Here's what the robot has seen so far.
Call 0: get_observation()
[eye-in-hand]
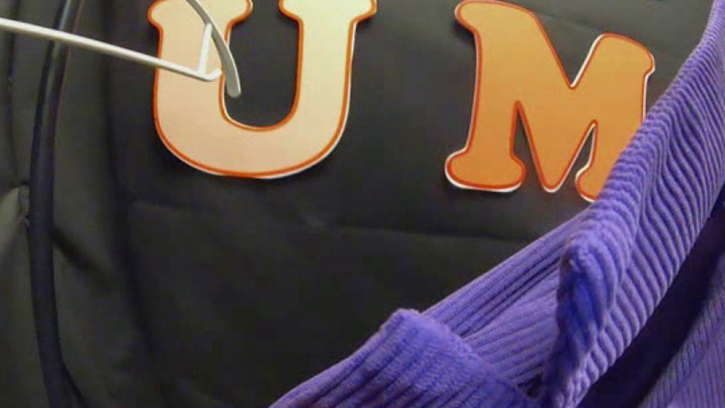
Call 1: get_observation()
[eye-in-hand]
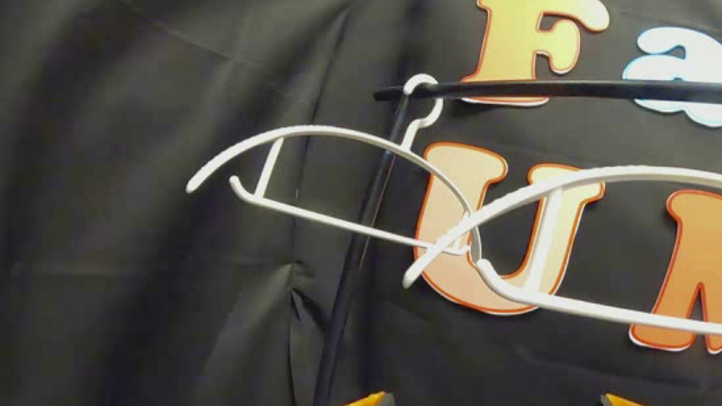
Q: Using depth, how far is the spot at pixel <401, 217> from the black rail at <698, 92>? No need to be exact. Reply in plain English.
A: Approximately 654 millimetres.
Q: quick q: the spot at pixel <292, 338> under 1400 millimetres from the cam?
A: Yep.
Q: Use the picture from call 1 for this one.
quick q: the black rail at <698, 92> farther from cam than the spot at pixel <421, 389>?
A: Nope.
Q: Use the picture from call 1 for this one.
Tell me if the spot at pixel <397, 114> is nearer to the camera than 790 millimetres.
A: Yep.
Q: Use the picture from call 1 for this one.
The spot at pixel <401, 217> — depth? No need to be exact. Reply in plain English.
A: Roughly 837 millimetres from the viewpoint.
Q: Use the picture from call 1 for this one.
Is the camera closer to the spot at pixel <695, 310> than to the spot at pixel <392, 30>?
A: Yep.
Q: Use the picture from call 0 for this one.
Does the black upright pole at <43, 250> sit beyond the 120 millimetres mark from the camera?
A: Yep.
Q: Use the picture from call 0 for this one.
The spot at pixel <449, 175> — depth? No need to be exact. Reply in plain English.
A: Estimated at 573 millimetres.
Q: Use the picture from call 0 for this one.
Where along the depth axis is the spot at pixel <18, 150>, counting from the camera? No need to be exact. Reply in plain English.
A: Estimated at 533 millimetres.
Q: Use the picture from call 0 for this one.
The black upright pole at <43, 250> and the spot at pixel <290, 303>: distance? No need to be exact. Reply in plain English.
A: I get 417 millimetres.
